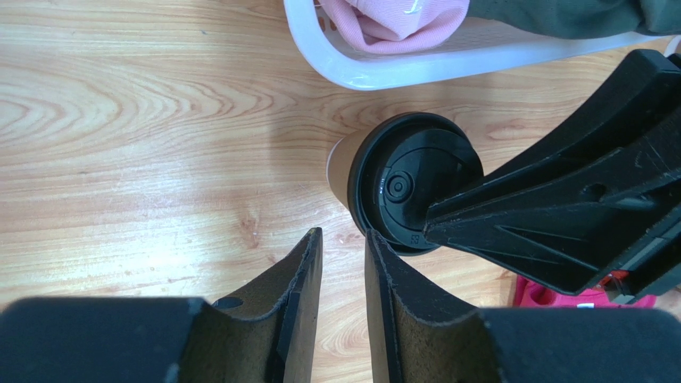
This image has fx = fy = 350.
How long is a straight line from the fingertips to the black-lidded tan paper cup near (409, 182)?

2.6 inches

